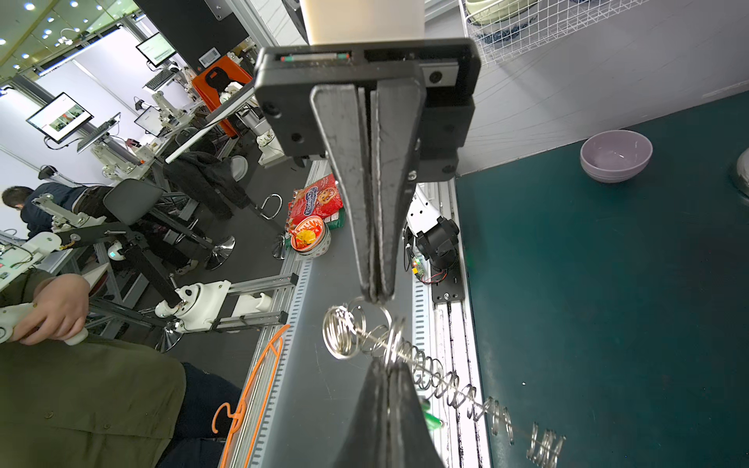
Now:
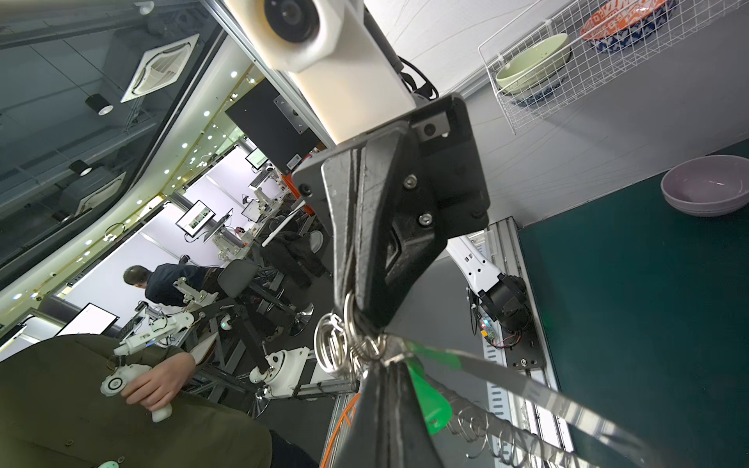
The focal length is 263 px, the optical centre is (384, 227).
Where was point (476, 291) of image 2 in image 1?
[415, 232]
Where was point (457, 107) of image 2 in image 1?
moved
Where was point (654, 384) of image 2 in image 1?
[545, 313]
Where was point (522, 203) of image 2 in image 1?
[465, 151]
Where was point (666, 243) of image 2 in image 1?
[573, 201]
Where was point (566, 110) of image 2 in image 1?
[521, 60]
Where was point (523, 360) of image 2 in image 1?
[446, 294]
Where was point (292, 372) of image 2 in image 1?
[210, 305]
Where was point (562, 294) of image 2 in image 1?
[486, 239]
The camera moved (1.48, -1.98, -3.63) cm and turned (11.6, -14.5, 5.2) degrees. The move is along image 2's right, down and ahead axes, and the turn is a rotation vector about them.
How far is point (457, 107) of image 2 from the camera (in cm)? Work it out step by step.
Match in image 1: it moved, so can't triangulate
Depth by eye ≈ 13.3 cm
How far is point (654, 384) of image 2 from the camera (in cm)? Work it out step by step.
Match in image 1: (545, 313)
Lens distortion: small, but non-square pixels can throw off triangulation
Depth by eye ≈ 40.1 cm
